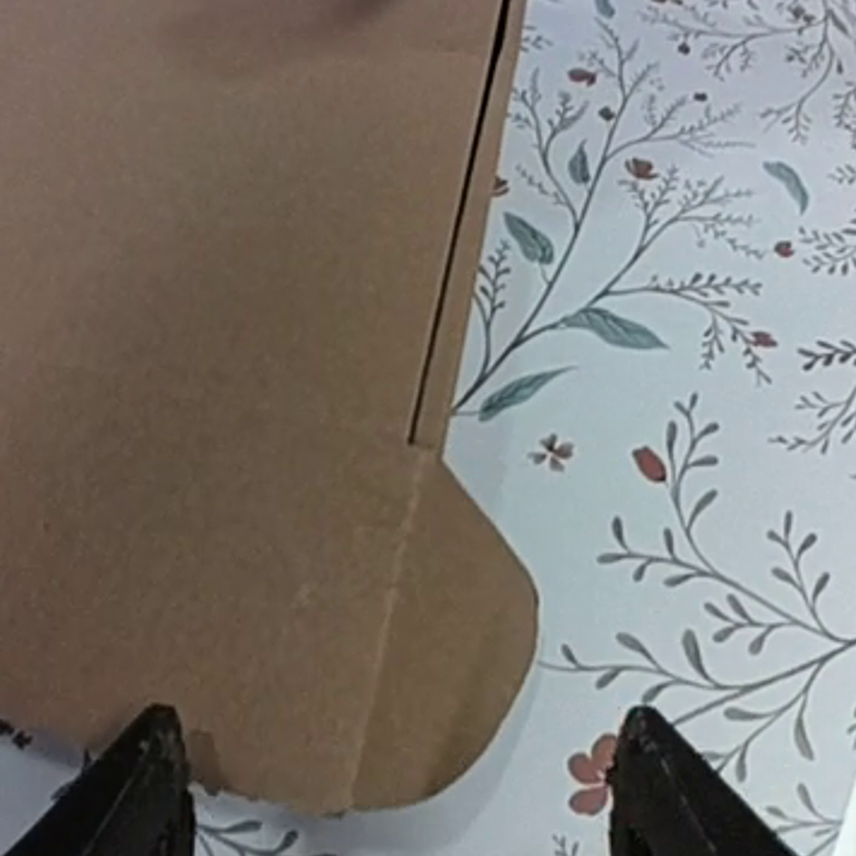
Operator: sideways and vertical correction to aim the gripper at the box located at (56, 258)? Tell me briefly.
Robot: Shift it 6.7 centimetres to the left and 3.7 centimetres up.
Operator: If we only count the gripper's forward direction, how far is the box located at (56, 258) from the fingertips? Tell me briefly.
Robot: Roughly 7.8 centimetres ahead of the tips.
